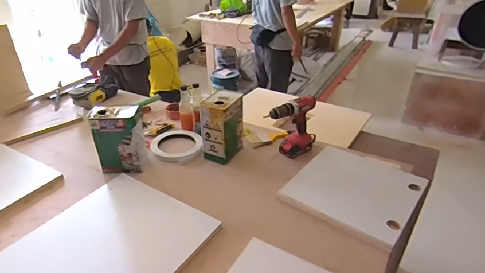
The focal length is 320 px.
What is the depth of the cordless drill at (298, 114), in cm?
119.1
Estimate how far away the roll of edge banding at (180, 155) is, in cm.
128.0
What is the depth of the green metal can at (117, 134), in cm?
115.4
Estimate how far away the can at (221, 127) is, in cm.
120.7
